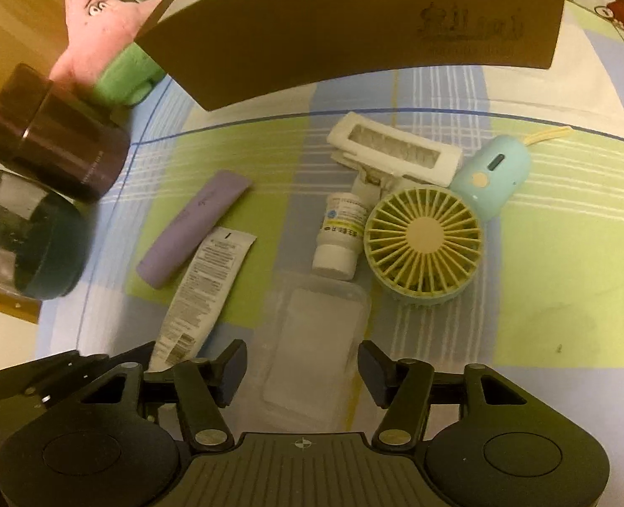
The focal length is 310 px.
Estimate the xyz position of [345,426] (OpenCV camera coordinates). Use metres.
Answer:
(0.020, 0.100, 0.162)

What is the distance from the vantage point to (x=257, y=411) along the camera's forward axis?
0.594ft

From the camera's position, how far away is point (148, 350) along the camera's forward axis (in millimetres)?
196

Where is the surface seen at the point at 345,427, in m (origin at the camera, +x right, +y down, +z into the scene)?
(0.020, 0.101, 0.162)

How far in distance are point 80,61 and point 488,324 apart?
0.49 m

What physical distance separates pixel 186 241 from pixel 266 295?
7.6cm

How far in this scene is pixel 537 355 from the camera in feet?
0.45

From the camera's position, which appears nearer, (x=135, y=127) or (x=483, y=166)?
(x=483, y=166)

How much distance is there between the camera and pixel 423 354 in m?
0.16

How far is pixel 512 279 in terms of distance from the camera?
157 millimetres

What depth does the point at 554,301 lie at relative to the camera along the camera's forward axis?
14.3cm

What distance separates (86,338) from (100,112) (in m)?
0.27

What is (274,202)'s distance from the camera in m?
0.23

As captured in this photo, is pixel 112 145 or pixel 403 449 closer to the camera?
pixel 403 449

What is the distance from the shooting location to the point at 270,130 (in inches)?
9.98

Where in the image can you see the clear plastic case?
[312, 346]

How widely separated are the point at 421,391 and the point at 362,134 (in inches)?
6.51
